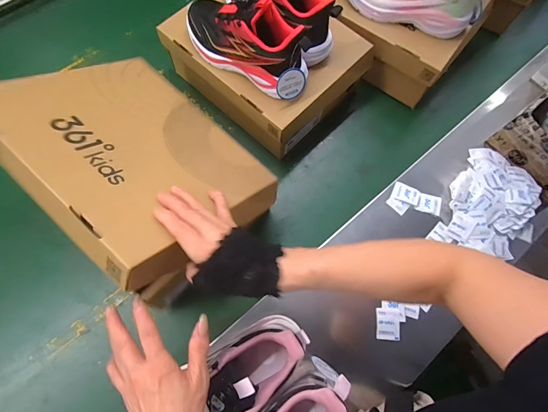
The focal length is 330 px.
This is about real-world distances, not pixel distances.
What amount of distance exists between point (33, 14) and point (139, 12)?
0.215 metres

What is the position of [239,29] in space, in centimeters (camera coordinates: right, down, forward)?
(-4.8, -24.8, 45.8)

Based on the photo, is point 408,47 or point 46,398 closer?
point 46,398

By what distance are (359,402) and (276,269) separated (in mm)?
296

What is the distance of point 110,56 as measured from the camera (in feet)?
2.278

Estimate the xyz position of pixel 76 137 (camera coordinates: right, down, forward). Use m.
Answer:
(-0.235, -0.082, 0.388)

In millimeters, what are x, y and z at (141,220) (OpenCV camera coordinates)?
(-139, 15, 342)

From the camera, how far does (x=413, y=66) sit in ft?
1.912

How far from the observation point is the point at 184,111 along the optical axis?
1.617 ft

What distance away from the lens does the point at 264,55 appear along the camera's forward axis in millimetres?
470

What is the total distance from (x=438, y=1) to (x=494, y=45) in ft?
1.004

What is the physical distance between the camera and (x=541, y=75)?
664 mm

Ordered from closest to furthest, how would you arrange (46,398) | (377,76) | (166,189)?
(166,189), (46,398), (377,76)

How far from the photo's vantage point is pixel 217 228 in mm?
339

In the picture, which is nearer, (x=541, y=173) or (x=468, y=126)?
(x=541, y=173)

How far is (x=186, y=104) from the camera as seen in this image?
0.504 m

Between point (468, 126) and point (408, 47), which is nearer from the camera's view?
point (408, 47)

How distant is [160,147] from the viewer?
43.1cm

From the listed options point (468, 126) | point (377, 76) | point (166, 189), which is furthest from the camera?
point (468, 126)

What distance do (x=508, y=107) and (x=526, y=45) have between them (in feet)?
0.523

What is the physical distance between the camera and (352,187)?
61.6 cm

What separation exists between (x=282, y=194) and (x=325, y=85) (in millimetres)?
199

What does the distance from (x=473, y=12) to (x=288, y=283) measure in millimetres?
579
